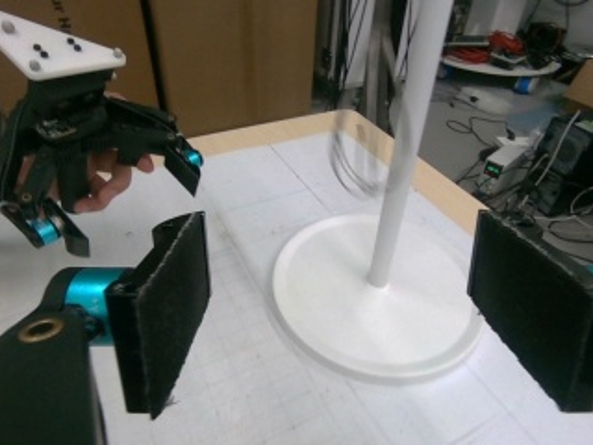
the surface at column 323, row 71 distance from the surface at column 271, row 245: 81.4 inches
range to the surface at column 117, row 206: 19.5 inches
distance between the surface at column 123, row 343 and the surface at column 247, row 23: 77.9 inches
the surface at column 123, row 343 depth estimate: 2.7 inches
